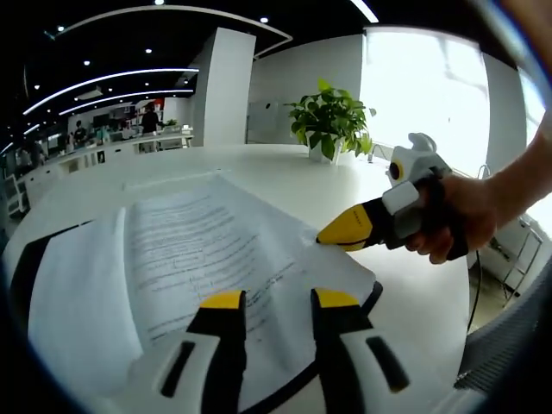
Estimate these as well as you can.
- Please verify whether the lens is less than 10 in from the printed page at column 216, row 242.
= Yep
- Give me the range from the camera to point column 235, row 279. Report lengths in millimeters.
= 137
